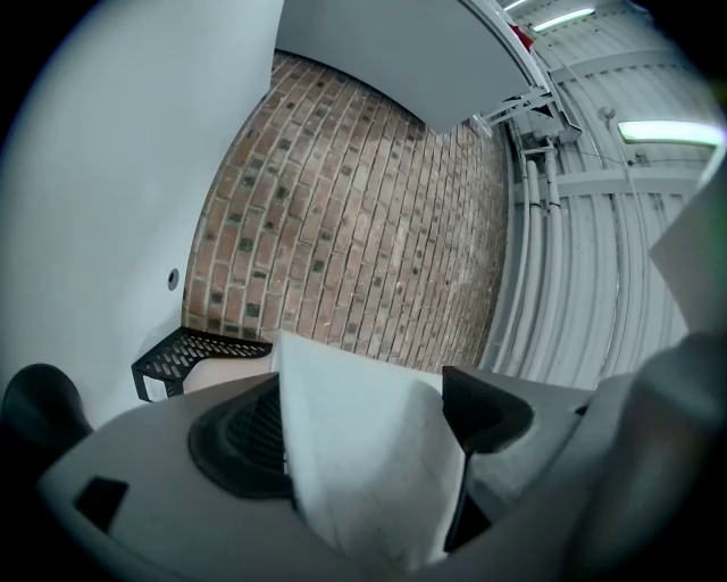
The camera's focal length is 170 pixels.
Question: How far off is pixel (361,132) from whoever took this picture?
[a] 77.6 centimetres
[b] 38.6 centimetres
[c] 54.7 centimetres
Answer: [c]

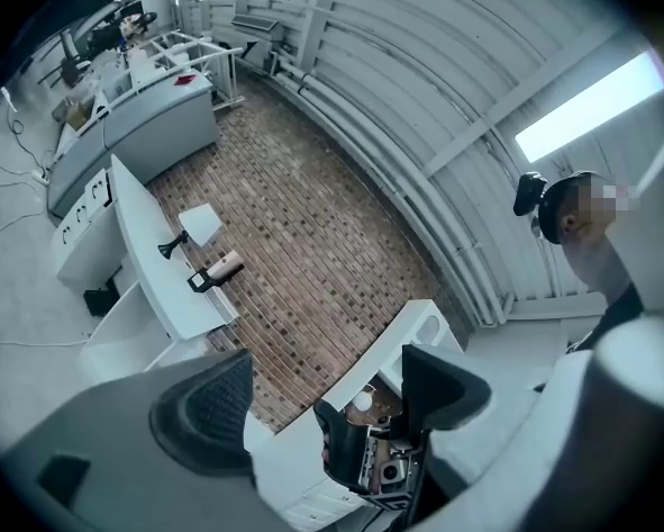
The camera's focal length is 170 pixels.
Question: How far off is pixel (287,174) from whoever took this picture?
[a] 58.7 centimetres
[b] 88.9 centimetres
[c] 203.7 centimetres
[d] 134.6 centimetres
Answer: [d]

